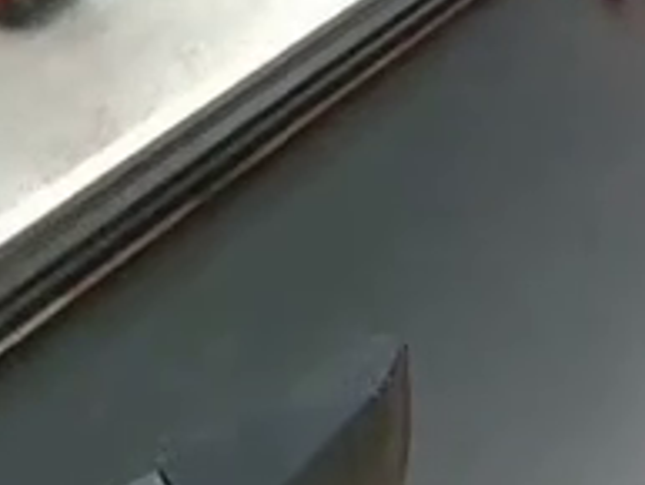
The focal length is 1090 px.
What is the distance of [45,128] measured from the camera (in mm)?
1684

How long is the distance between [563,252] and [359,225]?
7.7cm

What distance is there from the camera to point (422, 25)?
0.479 metres

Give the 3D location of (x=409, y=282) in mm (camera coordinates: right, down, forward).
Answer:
(32, 14, 391)

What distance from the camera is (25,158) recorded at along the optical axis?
1.647 m

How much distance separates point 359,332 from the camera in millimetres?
380

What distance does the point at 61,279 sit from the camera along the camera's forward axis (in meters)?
0.401

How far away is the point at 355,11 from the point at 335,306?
0.142 metres

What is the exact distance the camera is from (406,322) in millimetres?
380

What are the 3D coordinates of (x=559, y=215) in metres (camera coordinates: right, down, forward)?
(0.090, -0.010, 0.403)

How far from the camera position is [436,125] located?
443 mm

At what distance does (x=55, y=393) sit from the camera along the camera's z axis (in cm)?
38.0

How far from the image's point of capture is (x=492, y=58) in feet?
1.528

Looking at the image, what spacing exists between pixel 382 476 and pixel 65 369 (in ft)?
0.999

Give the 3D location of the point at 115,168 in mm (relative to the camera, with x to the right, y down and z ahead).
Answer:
(-72, -27, 421)
